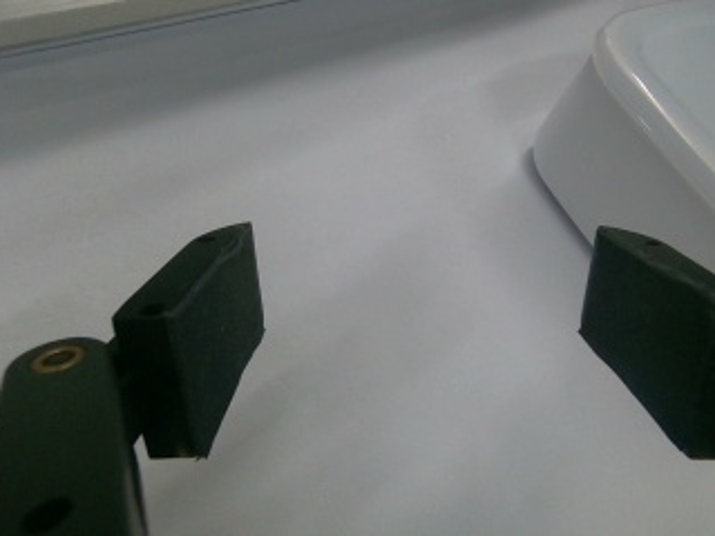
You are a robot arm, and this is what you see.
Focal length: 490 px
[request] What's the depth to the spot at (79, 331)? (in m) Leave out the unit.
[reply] 0.141
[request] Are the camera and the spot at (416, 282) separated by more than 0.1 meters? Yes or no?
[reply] Yes.
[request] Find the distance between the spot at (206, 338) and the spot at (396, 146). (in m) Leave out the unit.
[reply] 0.141
